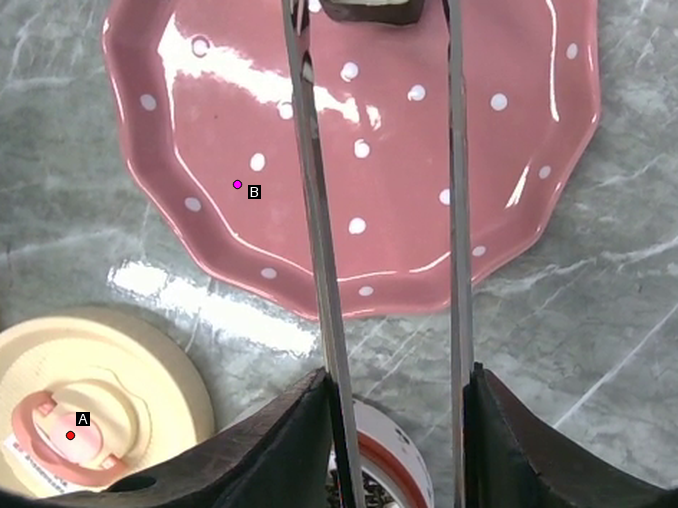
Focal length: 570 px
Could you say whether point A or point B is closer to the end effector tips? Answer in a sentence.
The answer is point B.
